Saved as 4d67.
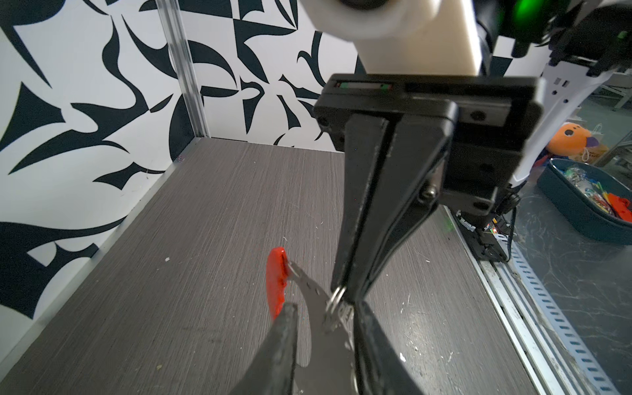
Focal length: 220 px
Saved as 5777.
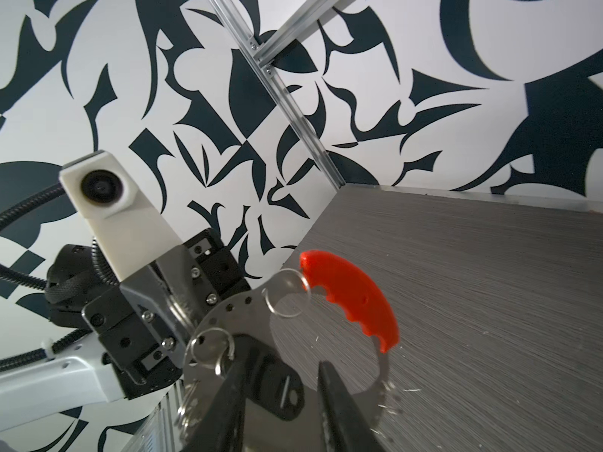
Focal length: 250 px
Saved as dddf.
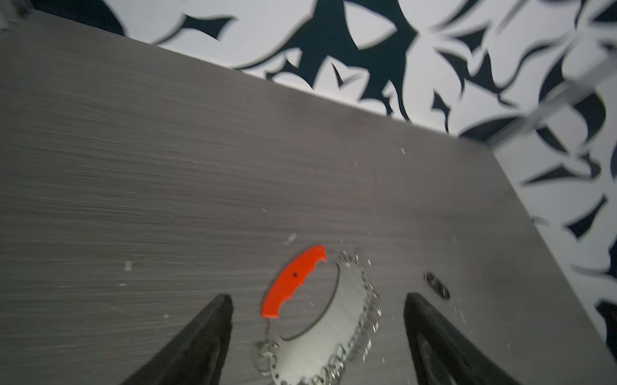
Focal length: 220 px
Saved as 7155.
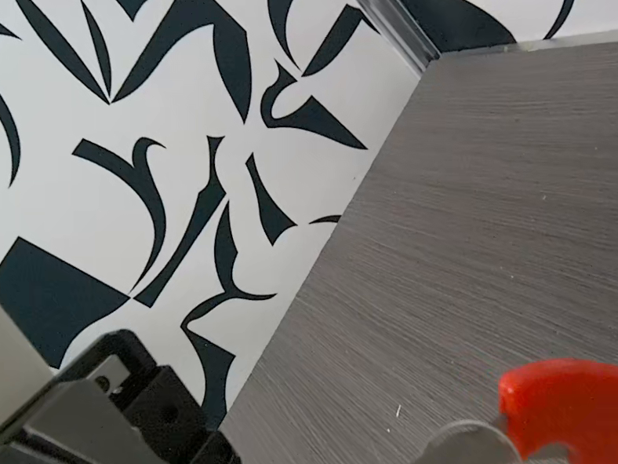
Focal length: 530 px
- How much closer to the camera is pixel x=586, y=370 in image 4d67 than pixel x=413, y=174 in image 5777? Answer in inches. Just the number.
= 10.7
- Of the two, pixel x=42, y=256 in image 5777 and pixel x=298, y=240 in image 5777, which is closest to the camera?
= pixel x=42, y=256 in image 5777
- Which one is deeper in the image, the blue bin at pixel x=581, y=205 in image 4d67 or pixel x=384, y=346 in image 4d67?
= blue bin at pixel x=581, y=205 in image 4d67
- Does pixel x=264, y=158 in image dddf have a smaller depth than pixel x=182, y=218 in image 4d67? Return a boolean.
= true
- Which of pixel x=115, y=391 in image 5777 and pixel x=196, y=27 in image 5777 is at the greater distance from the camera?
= pixel x=196, y=27 in image 5777
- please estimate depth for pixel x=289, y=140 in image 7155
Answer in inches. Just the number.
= 27.7
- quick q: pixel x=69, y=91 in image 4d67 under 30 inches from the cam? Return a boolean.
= true
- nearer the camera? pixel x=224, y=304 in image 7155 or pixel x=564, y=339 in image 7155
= pixel x=564, y=339 in image 7155
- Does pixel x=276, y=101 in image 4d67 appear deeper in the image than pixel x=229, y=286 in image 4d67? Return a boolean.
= true
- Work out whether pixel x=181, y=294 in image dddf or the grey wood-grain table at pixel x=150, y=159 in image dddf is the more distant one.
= grey wood-grain table at pixel x=150, y=159 in image dddf
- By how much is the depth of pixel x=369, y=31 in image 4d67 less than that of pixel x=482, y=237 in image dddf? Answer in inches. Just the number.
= 16.3
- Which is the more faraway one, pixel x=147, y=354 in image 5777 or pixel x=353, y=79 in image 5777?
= pixel x=353, y=79 in image 5777
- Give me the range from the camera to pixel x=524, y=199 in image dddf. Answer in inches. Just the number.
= 26.1
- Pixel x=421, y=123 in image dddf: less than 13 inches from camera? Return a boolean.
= false
